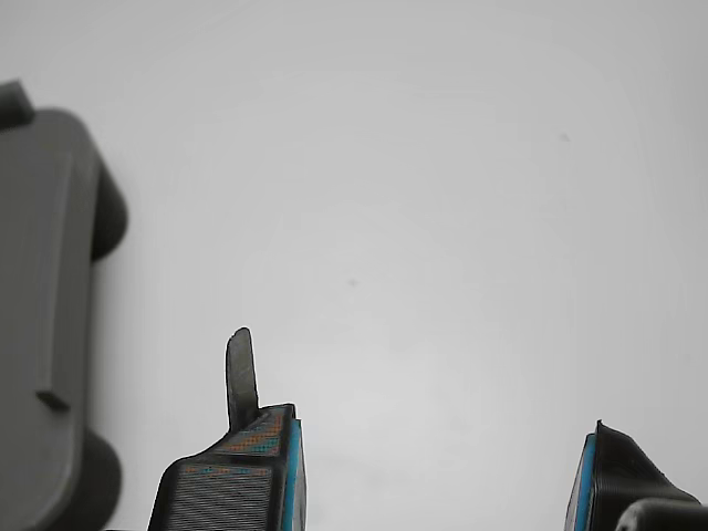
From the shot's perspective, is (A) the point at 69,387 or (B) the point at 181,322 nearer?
(A) the point at 69,387

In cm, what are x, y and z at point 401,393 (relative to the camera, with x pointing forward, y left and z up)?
(28.7, -1.3, -4.2)

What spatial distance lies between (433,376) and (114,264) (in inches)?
5.62

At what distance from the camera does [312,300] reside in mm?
304

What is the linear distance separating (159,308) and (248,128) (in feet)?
0.307

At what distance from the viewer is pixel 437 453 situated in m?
0.277

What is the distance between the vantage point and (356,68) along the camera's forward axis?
35.4 centimetres

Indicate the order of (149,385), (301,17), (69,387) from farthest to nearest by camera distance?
(301,17), (149,385), (69,387)

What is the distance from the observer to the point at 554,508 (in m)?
0.266

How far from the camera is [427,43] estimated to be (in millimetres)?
359

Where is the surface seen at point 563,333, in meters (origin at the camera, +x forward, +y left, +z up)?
(0.295, -0.078, -0.020)

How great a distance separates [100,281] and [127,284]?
14 millimetres

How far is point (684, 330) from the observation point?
294 millimetres

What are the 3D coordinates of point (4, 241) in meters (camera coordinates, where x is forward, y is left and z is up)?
(0.263, 0.140, 0.016)

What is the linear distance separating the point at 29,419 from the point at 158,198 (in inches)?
5.11

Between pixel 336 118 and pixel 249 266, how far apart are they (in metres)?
0.081

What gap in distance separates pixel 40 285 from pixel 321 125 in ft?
0.489

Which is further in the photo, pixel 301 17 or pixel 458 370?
pixel 301 17

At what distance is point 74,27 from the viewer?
1.237 ft

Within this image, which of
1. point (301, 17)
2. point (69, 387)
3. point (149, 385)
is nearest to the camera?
point (69, 387)

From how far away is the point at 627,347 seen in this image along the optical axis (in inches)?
11.49

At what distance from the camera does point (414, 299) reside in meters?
0.303

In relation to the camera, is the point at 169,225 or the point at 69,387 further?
the point at 169,225
